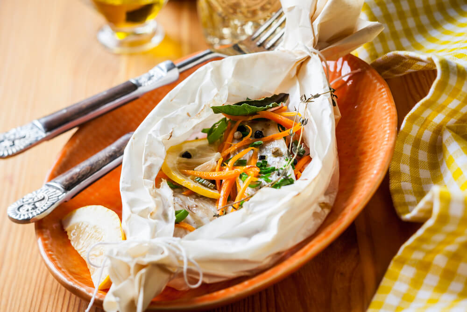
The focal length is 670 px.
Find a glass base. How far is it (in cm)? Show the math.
Position in the image: (131, 37)
Endpoints: (98, 40), (164, 34)
Apparent span = √((164 - 98)² + (40 - 34)²) = 66 px
Actual span ≈ 6.7 cm
Distance from the camera = focal length · actual span / apparent span = 670 · 6.7 / 66 = 68.0 cm
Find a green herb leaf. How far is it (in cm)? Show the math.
Position in the image: (251, 105)
Endpoints: (215, 112), (287, 97)
Apparent span = √((287 - 215)² + (112 - 97)²) = 74 px
Actual span ≈ 5.2 cm
Distance from the camera = focal length · actual span / apparent span = 670 · 5.2 / 74 = 47.1 cm
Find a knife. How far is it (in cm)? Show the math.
Position in the image: (68, 184)
Endpoints: (12, 220), (132, 133)
Apparent span = √((132 - 12)² + (220 - 133)²) = 148 px
Actual span ≈ 10.5 cm
Distance from the camera = focal length · actual span / apparent span = 670 · 10.5 / 148 = 47.5 cm
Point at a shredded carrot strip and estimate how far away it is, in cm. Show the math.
Position in the image: (262, 139)
Endpoints: (222, 152), (300, 126)
Apparent span = √((300 - 222)² + (152 - 126)²) = 82 px
Actual span ≈ 5.7 cm
Distance from the camera = focal length · actual span / apparent span = 670 · 5.7 / 82 = 46.6 cm
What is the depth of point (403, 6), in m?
0.53
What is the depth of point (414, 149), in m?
0.46
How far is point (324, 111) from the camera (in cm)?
44.0
